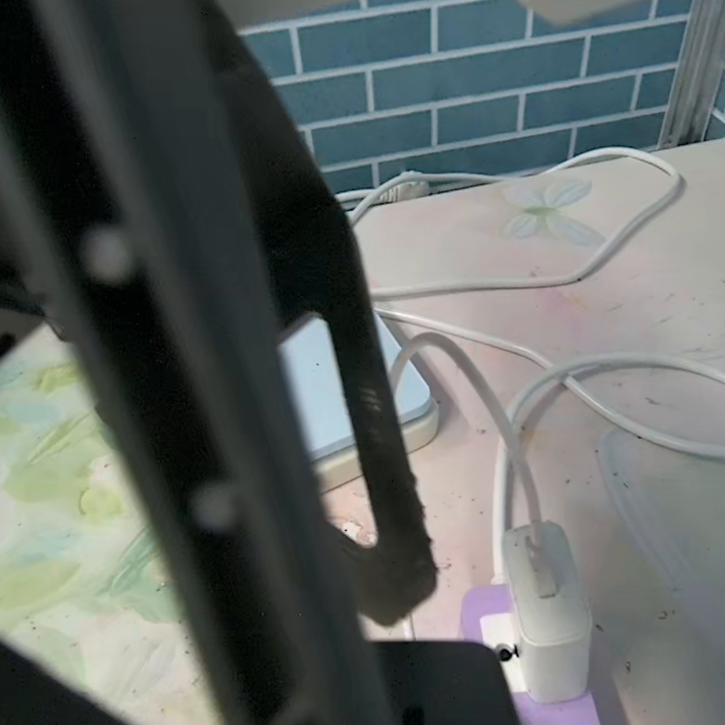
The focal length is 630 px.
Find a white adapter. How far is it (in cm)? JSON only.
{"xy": [544, 585], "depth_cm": 23.0}
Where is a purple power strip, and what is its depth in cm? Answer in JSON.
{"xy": [581, 705], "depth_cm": 26.2}
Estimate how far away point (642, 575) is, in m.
0.333
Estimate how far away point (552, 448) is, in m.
0.391
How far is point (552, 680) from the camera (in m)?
0.244
